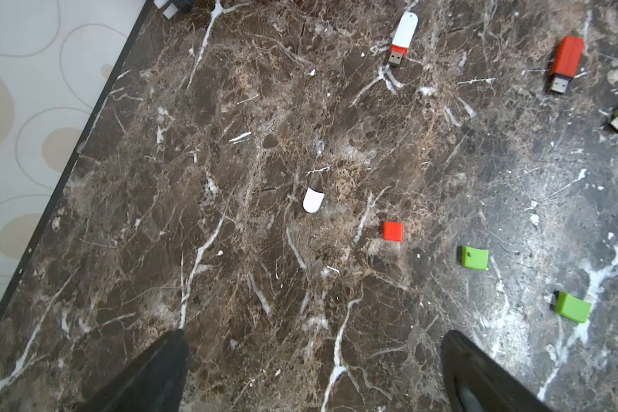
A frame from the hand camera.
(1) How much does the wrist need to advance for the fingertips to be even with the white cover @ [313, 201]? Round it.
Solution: 17 centimetres.
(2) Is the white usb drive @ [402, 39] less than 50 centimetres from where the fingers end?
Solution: Yes.
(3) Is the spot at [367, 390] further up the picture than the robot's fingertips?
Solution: No.
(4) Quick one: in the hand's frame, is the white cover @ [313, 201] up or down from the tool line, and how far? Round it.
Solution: Down: 3 centimetres.
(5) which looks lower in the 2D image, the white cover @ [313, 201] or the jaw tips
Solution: The jaw tips.
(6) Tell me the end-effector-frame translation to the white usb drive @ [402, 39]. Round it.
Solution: Right: 9 centimetres, up: 10 centimetres and forward: 25 centimetres.
